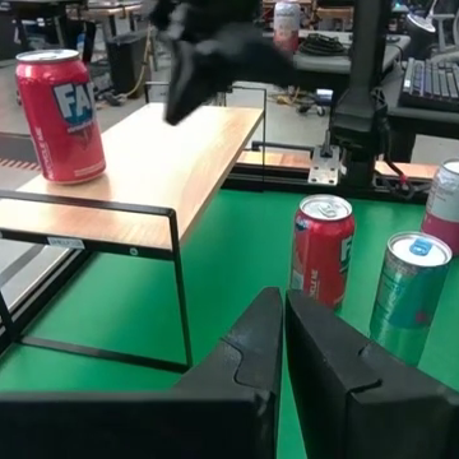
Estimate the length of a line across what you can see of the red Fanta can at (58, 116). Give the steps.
True size ≈ 6.1 cm
Opposite edges: (29, 124), (94, 107)
Apparent size = sqrt((94 - 29)^2 + (124 - 107)^2) = 67 px
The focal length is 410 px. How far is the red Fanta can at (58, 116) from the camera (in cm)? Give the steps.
Depth = focal length * true size / apparent size = 410 * 6.1 / 67 = 37.3 cm
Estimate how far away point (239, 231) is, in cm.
63.1
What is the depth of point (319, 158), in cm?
80.8
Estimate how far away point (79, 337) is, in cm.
44.7
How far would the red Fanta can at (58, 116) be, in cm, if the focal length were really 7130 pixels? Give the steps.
Depth = focal length * true size / apparent size = 7130 * 6.1 / 67 = 649.1 cm
